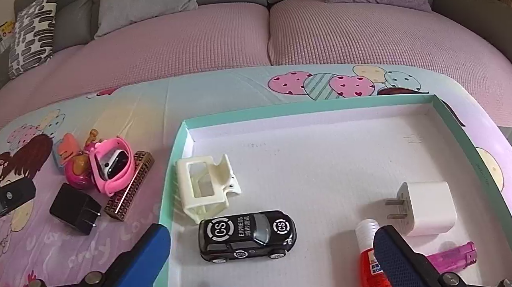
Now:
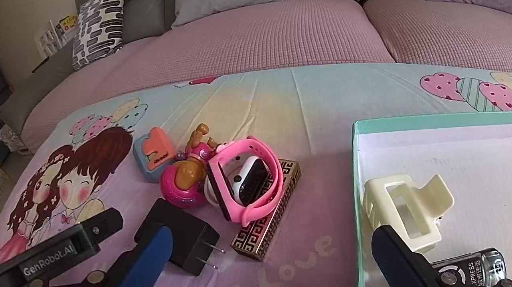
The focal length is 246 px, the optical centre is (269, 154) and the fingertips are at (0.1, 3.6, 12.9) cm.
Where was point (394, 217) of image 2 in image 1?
[185, 184]
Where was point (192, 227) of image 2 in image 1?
[79, 198]
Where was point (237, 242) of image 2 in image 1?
[106, 207]
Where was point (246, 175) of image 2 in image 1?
[113, 162]
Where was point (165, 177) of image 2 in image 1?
[67, 167]
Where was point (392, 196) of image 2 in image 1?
[192, 170]
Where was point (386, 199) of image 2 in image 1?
[184, 172]
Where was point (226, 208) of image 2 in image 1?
[96, 183]
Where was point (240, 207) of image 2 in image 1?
[103, 182]
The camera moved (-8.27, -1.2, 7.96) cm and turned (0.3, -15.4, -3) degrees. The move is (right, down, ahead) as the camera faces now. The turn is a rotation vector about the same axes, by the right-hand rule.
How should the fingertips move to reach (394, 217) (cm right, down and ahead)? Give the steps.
Match in image 1: (185, 184)
Lens distortion: too large to triangulate
Depth ≈ 11.7 cm
Right of the camera ≈ 6.7 cm
Down from the camera ≈ 3.4 cm
From the fingertips = (right, down, depth) - fingertips = (6.7, 3.4, 11.7) - (0.1, 3.6, 12.9) = (6.6, -0.2, -1.2) cm
Would closing now pinch that exact spot? no
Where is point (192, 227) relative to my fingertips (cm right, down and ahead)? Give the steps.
Match in image 1: (79, 198)
Lens distortion: too large to triangulate
Depth ≈ 15.7 cm
Right of the camera ≈ -5.2 cm
Down from the camera ≈ 5.0 cm
From the fingertips = (right, down, depth) - fingertips = (-5.2, 5.0, 15.7) - (0.1, 3.6, 12.9) = (-5.3, 1.4, 2.8) cm
Would closing now pinch that exact spot? no
